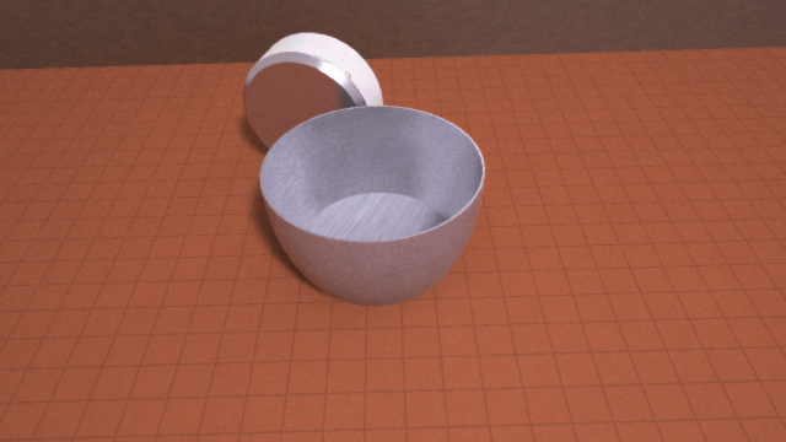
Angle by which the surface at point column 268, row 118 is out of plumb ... 0 degrees
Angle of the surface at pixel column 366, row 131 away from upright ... 5 degrees
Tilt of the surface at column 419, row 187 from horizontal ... 68 degrees
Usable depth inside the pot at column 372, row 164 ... 5.5 centimetres
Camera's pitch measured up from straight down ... 48 degrees
